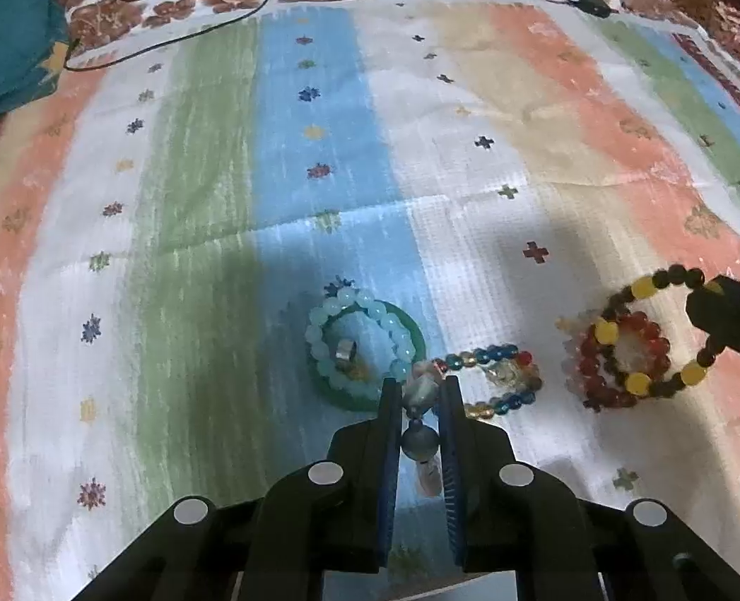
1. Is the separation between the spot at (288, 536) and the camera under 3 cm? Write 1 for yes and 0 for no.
0
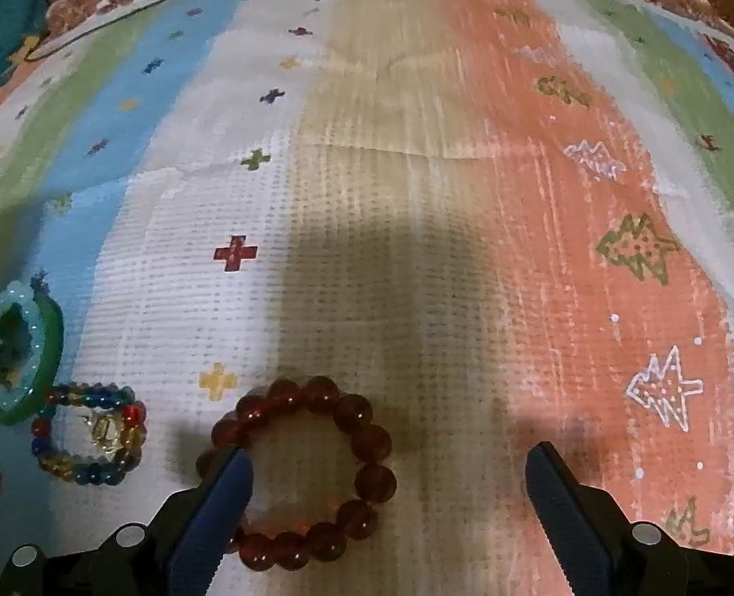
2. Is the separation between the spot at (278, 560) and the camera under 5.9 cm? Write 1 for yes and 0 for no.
0
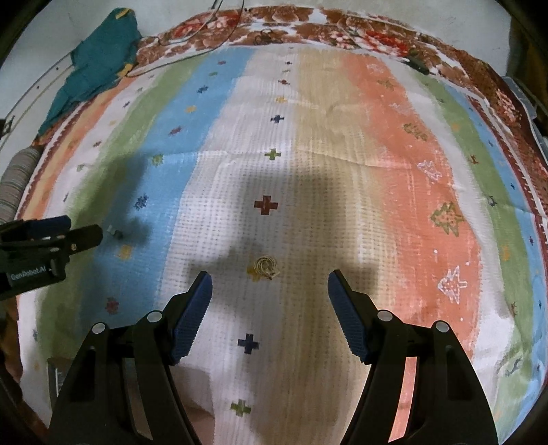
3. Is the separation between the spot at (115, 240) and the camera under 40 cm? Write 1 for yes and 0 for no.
1
